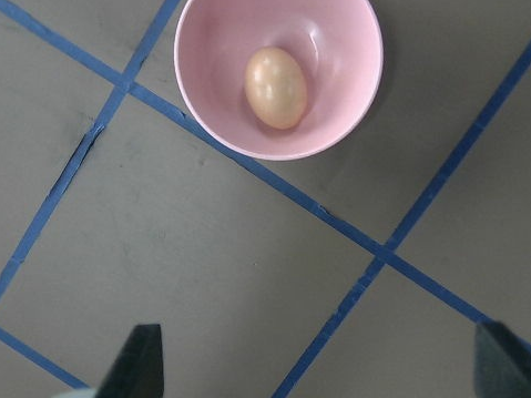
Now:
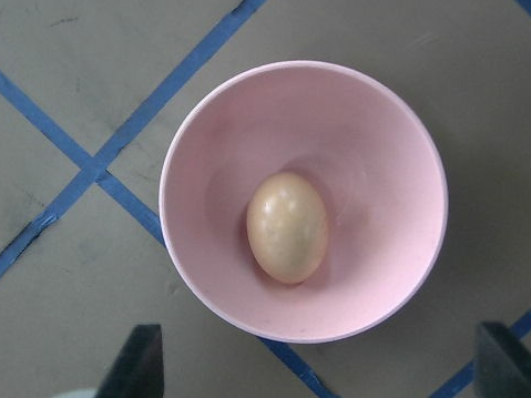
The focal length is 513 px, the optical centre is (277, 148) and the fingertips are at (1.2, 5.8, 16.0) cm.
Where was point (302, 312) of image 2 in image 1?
[296, 144]
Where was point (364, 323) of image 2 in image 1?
[339, 134]
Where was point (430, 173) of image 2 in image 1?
[366, 19]
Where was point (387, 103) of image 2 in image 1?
out of view
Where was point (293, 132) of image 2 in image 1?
[265, 19]
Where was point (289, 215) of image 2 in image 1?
[274, 76]
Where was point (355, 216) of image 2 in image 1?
[324, 71]
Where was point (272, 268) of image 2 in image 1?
[269, 118]
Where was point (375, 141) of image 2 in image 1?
[326, 9]
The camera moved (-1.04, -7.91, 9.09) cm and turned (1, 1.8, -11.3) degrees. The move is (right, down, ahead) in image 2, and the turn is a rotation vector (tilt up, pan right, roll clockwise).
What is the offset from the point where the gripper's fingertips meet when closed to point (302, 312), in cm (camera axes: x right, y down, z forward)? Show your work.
In image 1: (296, 144)
Lens distortion: small
Without the rotation = (296, 144) rotated by (-1, -1.8, 11.3) degrees = (280, 155)
Parallax in y = 155 − 312 = -157 px
Pixels from centre = 155 − 148 = 7 px
Depth = (focal length × move down − pixels from centre × move ahead) ÷ parallax = (513 × (-7.91) − 7 × 9.09) ÷ (-157) = (-4057.83 − 63.63) ÷ (-157) = -4121.46 ÷ (-157) = 26.3 cm
Right of the camera = (x − centre x) × depth ÷ focal length = (302 − 277) × 26.3 ÷ 513 = 1.3 cm
Down from the camera = (y − centre y) × depth ÷ focal length = (312 − 148) × 26.3 ÷ 513 = 8.4 cm
Offset = (right, down, depth) − fingertips = (1.3, 8.4, 26.3) − (1.2, 5.8, 16.0) = (0.1, 2.6, 10.3) cm
Between the fingers? no
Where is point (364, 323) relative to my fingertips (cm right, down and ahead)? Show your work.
In image 1: (339, 134)
Lens distortion: small
Without the rotation = (339, 134) rotated by (-1, -1.8, 11.3) degrees = (323, 154)
Parallax in y = 154 − 323 = -169 px
Pixels from centre = 154 − 148 = 6 px
Depth = (focal length × move down − pixels from centre × move ahead) ÷ parallax = (513 × (-7.91) − 6 × 9.09) ÷ (-169) = (-4057.83 − 54.54) ÷ (-169) = -4112.37 ÷ (-169) = 24.3 cm
Right of the camera = (x − centre x) × depth ÷ focal length = (364 − 277) × 24.3 ÷ 513 = 4.1 cm
Down from the camera = (y − centre y) × depth ÷ focal length = (323 − 148) × 24.3 ÷ 513 = 8.3 cm
Offset = (right, down, depth) − fingertips = (4.1, 8.3, 24.3) − (1.2, 5.8, 16.0) = (2.9, 2.5, 8.3) cm
Between the fingers? no
